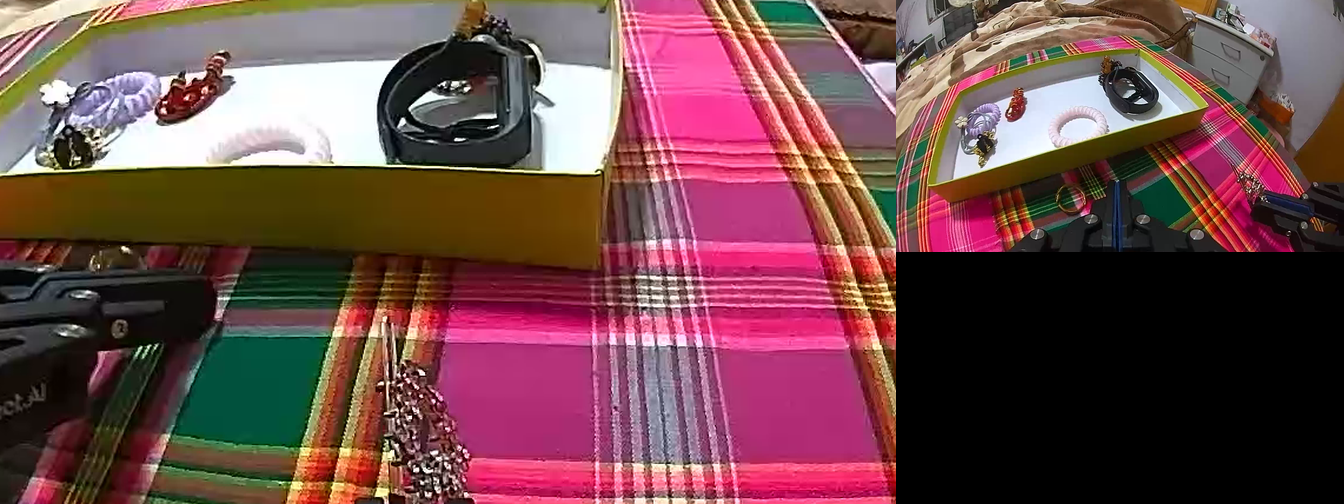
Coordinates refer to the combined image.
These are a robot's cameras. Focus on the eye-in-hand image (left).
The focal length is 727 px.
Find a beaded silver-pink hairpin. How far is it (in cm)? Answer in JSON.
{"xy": [425, 432], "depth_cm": 14.3}
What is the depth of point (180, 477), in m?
0.17
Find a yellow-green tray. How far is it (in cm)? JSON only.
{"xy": [269, 216], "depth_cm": 21.9}
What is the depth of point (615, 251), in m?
0.21
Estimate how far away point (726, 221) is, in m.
0.21
